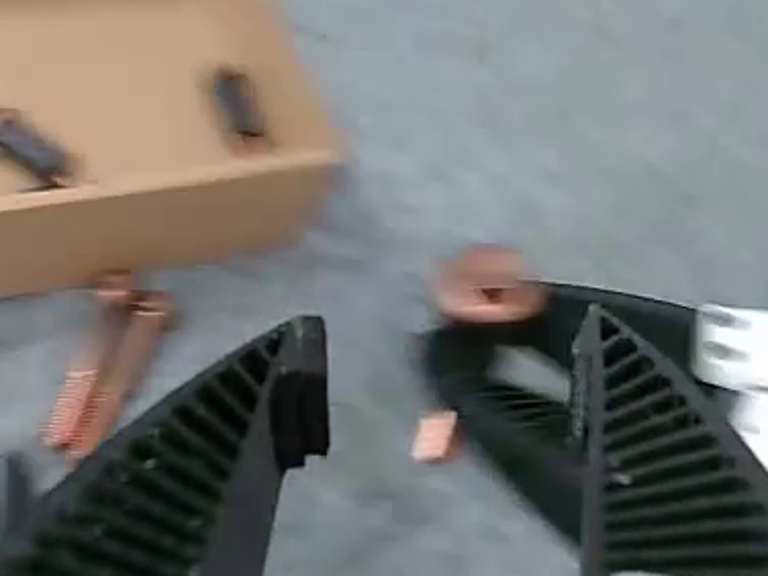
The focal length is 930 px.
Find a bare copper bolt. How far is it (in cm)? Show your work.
Pixel: (113, 295)
Edges: (59, 448), (123, 271)
Apparent span = √((123 − 59)² + (448 − 271)²) = 188 px
Real span ≈ 7.4 cm
Depth = focal length × real span ÷ apparent span = 930 × 7.4 ÷ 188 = 36.6 cm
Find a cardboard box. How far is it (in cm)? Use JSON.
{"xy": [80, 1], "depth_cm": 47.6}
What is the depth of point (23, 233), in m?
0.332
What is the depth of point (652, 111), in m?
0.539
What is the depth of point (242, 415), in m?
0.111
